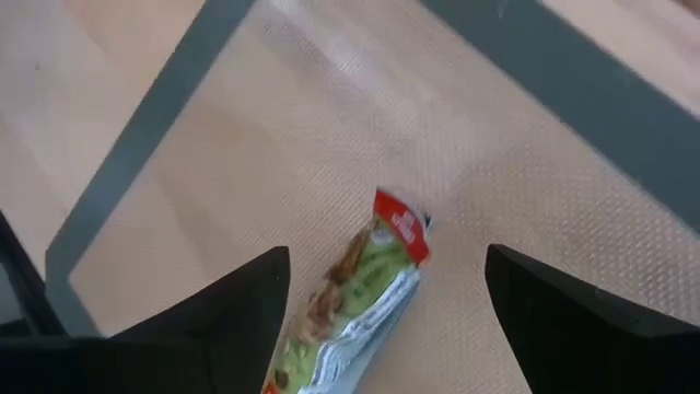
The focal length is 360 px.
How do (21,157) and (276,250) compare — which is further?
(21,157)

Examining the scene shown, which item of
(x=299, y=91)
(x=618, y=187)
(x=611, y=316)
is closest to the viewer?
(x=611, y=316)

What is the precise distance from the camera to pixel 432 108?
0.139 m

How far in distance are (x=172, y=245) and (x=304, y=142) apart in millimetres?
97

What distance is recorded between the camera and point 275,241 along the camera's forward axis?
16.7cm

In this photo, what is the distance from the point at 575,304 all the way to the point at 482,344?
74 mm

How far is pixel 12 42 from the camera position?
24.1cm

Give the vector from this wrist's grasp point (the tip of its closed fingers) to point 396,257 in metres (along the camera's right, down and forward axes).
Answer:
(0.003, 0.001, 0.009)

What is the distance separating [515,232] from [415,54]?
7.9cm

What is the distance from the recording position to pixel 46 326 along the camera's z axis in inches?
9.12

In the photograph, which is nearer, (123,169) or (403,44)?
(403,44)

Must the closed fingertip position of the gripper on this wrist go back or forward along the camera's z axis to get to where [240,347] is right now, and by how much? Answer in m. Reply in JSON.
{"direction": "back", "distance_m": 0.038}

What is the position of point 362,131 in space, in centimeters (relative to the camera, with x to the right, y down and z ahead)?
(0.3, -2.8, 15.0)

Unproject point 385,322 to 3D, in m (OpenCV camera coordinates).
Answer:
(0.011, 0.045, 0.129)

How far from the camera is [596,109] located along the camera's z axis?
0.119 metres

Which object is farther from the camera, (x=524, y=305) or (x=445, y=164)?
(x=445, y=164)

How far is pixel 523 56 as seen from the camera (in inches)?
4.98

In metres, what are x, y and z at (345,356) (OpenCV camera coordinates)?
(-0.004, 0.060, 0.134)

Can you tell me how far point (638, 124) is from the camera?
0.114 meters

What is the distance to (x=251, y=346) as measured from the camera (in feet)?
0.250

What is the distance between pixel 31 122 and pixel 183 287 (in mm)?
167

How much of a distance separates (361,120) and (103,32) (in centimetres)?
17.5

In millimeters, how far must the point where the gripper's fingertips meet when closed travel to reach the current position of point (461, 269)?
41

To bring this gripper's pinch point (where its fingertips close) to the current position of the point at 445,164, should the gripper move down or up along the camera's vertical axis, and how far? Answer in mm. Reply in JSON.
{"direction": "up", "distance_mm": 31}

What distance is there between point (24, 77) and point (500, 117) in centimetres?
30.2

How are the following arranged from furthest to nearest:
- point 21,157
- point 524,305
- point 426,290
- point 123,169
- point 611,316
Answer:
1. point 21,157
2. point 123,169
3. point 426,290
4. point 524,305
5. point 611,316

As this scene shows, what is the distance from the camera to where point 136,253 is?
20.3cm
